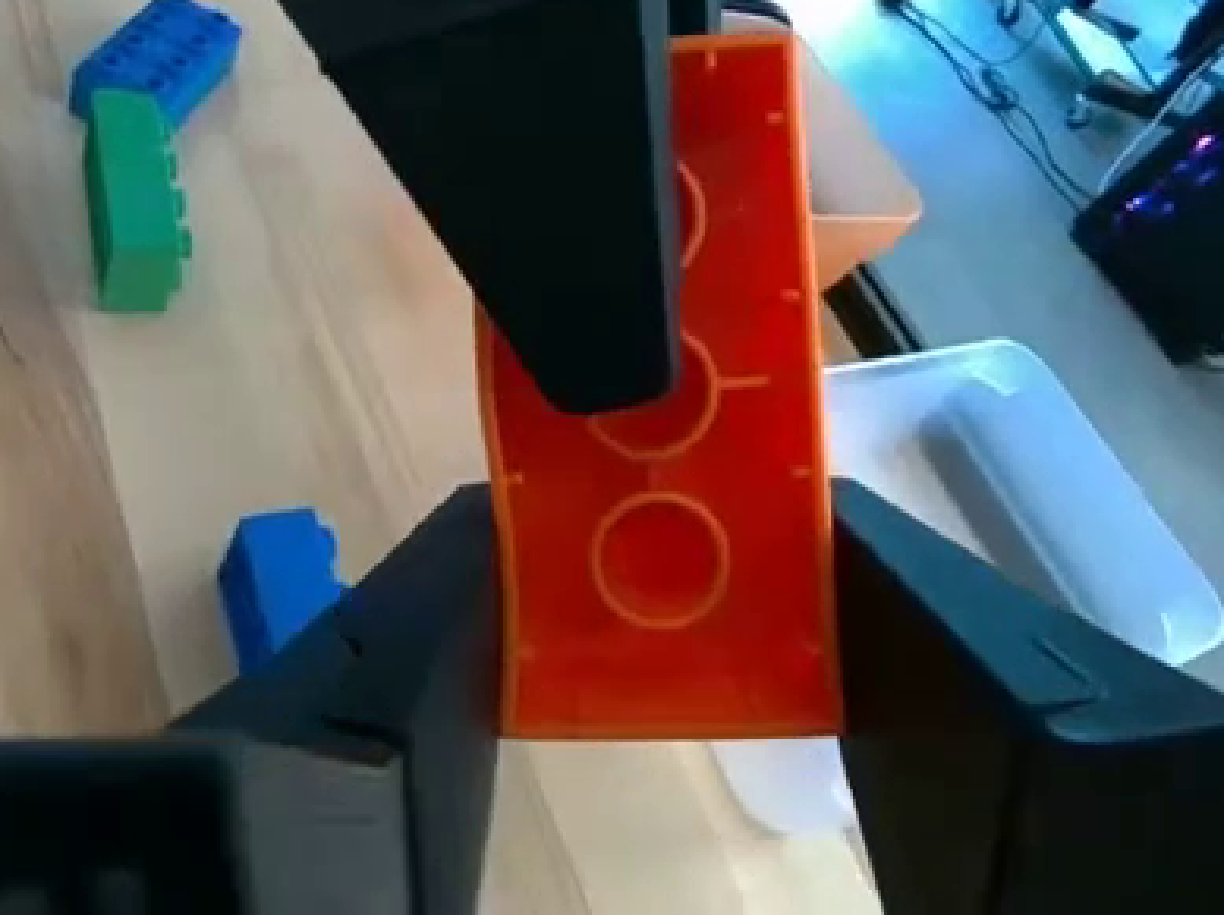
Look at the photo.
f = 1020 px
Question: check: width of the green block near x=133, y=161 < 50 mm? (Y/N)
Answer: Y

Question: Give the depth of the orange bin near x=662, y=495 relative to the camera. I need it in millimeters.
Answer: 94 mm

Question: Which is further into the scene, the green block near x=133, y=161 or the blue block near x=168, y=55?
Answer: the blue block

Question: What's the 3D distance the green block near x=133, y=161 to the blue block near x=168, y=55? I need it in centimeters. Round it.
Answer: 7 cm

